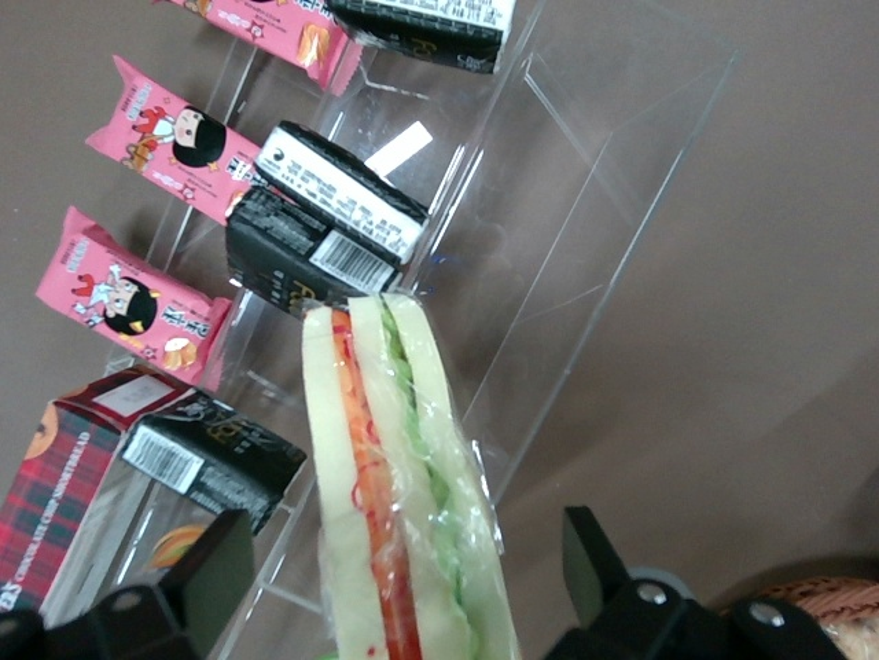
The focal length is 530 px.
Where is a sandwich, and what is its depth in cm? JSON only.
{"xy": [409, 563], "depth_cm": 14.9}
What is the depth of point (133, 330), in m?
0.306
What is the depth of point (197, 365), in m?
0.315
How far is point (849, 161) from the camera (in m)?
0.350
